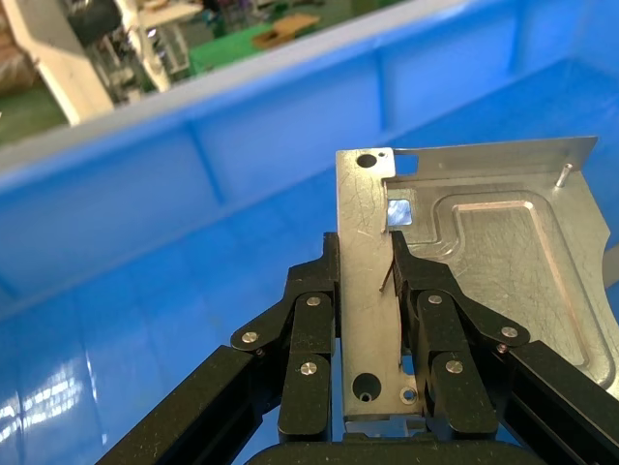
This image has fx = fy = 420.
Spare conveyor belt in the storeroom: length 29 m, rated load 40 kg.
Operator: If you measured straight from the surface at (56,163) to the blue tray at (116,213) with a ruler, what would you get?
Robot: Around 1.9 inches, point to point.
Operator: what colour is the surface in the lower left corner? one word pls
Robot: Blue
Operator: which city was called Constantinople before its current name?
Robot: Istanbul
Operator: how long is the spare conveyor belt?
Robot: The spare conveyor belt is 29 m long.
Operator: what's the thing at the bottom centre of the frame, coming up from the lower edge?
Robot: A black two-fingered gripper
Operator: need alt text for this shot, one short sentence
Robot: A robot gripper holds a bent sheet metal part over a plastic bin.
